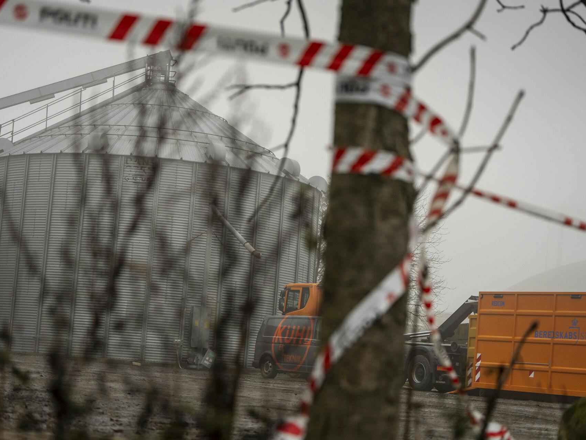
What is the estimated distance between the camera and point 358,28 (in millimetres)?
2060

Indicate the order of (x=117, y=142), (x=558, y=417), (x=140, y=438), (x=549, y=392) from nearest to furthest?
(x=140, y=438)
(x=558, y=417)
(x=549, y=392)
(x=117, y=142)

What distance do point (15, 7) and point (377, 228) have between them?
1309mm

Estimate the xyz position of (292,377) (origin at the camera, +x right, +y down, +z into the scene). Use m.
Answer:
(-0.01, 4.79, 21.00)

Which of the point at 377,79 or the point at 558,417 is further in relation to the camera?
the point at 558,417

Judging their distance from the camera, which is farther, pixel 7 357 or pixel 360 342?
pixel 7 357

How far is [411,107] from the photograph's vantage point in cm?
210

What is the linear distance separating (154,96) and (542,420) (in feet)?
28.2

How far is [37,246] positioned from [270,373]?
424 inches

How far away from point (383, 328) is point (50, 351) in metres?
1.32

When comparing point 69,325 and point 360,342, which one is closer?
point 360,342

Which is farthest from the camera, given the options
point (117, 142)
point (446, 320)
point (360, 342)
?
point (117, 142)

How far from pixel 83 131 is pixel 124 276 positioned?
20.5 m

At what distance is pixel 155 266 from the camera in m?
2.73

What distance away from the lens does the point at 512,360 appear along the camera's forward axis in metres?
2.33

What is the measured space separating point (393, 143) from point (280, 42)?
1.62 ft

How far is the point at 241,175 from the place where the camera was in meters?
2.58

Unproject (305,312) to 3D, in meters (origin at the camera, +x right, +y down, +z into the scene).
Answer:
(0.37, 2.73, 20.33)

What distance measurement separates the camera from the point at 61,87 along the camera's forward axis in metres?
39.2

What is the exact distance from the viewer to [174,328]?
142 inches

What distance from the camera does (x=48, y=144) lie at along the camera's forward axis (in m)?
27.4

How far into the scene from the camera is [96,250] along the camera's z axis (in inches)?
108

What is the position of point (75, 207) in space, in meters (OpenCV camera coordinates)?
(-0.86, -0.05, 2.72)
